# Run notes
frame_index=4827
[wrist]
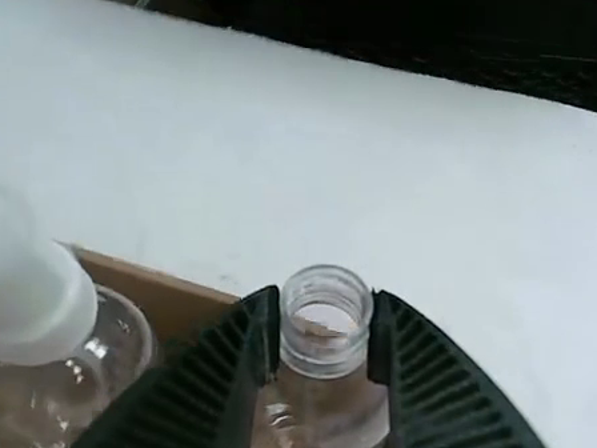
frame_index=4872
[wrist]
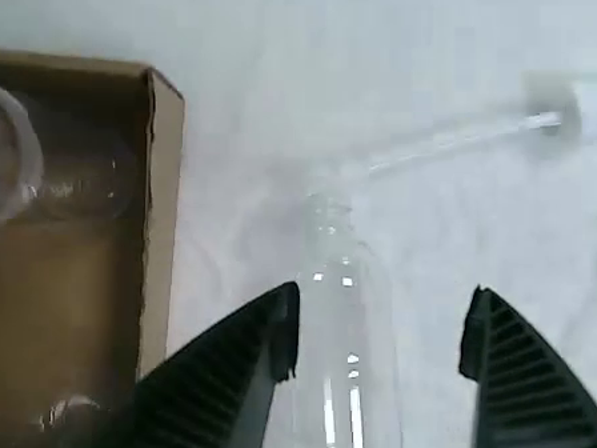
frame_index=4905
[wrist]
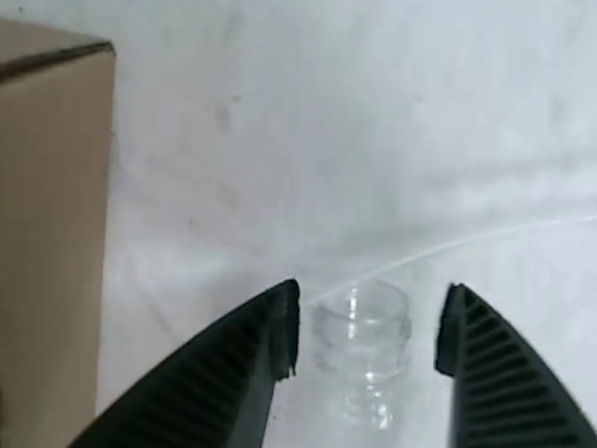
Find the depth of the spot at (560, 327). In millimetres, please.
166
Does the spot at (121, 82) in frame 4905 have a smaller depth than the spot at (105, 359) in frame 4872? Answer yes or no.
yes
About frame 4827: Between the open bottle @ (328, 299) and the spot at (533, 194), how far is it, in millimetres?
250
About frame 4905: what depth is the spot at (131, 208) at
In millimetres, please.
162
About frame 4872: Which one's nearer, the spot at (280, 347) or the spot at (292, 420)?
spot at (280, 347)
